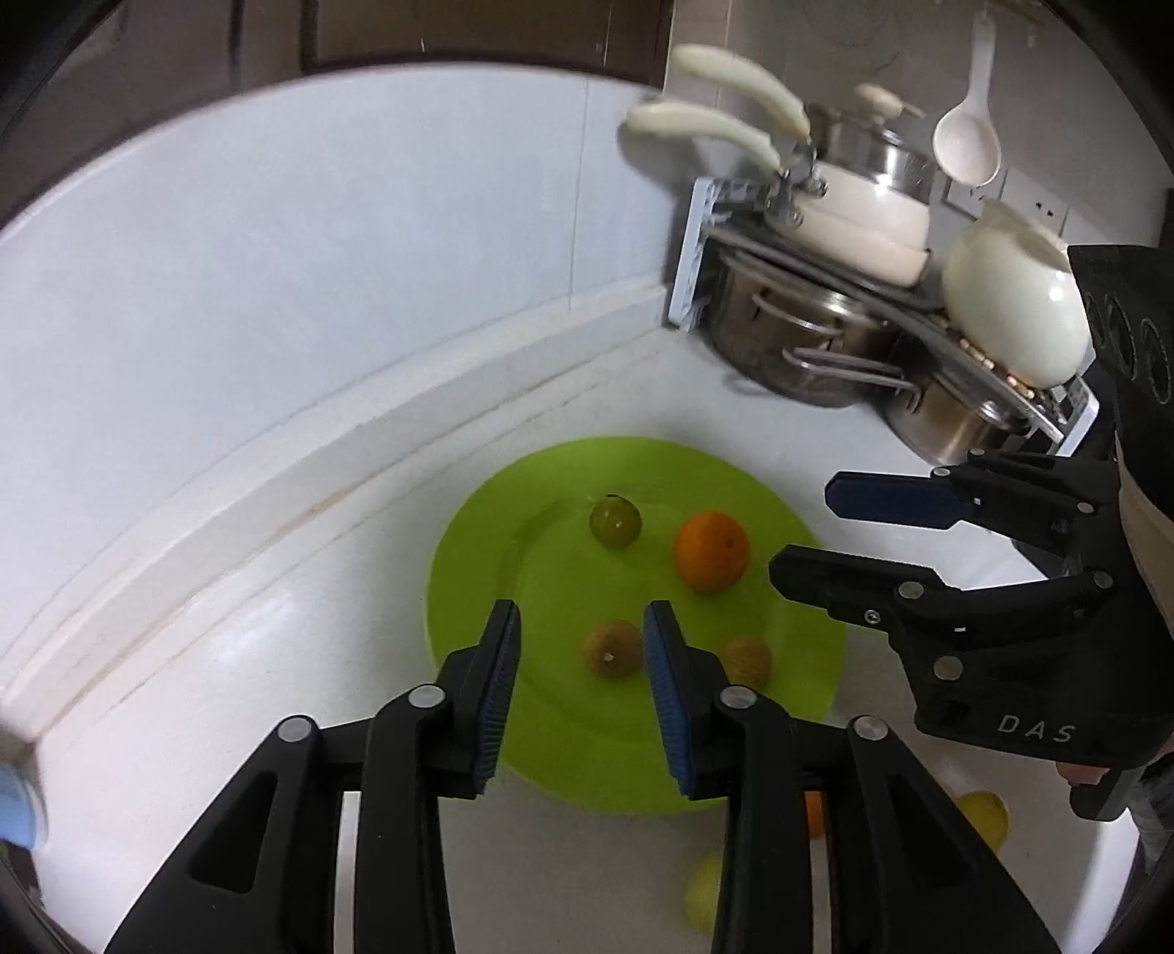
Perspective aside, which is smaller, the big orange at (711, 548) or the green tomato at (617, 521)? the green tomato
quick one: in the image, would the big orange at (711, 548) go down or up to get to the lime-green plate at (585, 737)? down
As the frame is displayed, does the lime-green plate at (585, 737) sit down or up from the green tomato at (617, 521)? down
